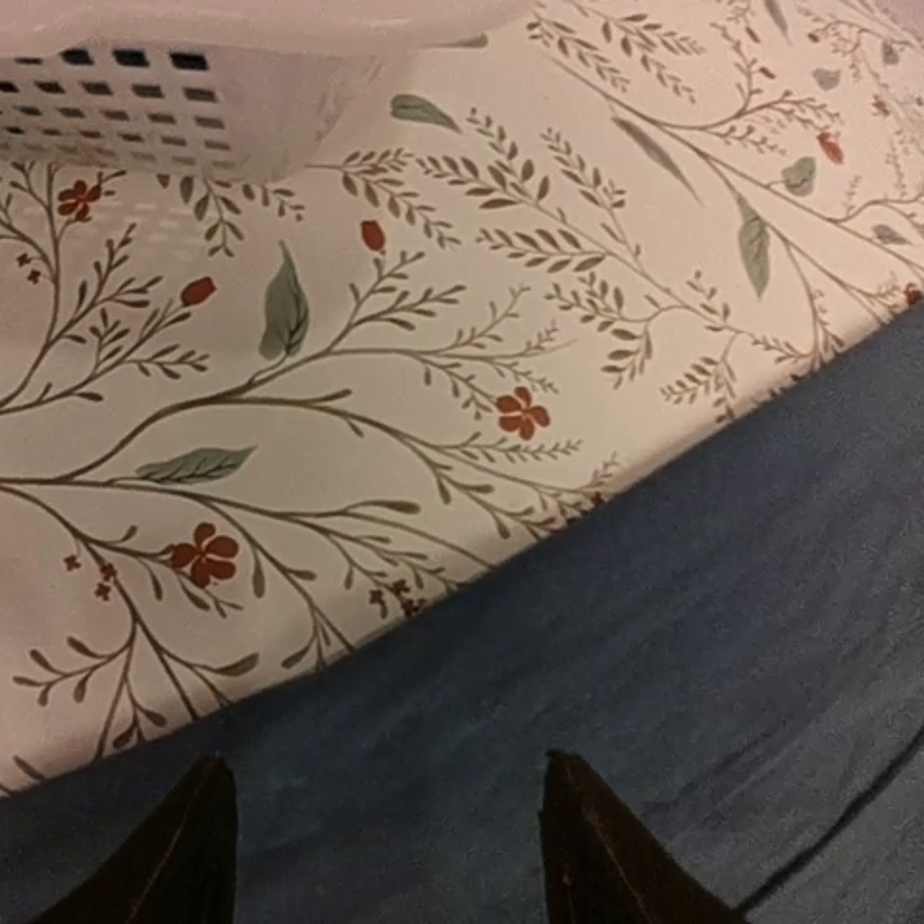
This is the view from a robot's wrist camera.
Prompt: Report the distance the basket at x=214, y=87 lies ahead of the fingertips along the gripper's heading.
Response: 2.4 in

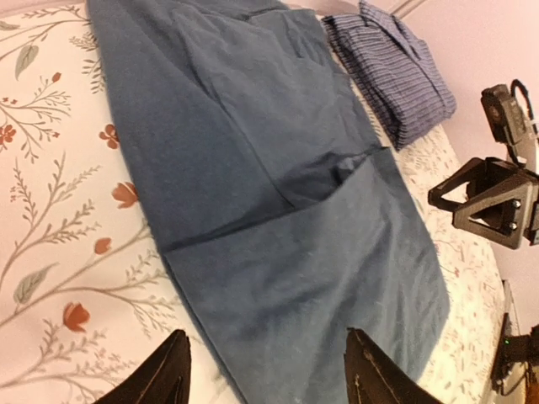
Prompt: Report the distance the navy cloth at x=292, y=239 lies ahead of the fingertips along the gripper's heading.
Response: 4.0 in

